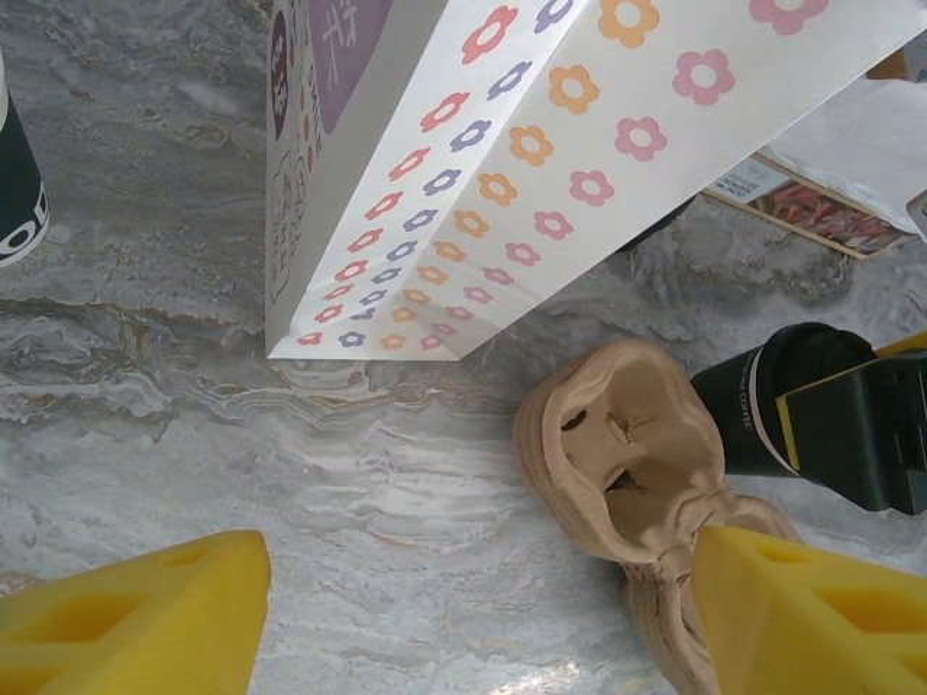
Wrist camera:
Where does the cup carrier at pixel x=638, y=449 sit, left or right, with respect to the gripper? right
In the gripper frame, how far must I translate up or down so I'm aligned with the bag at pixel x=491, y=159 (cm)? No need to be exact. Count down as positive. -5
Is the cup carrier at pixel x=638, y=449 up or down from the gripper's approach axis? down
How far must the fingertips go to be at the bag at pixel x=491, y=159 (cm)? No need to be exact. 13
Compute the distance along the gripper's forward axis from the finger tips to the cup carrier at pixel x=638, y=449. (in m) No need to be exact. 0.22
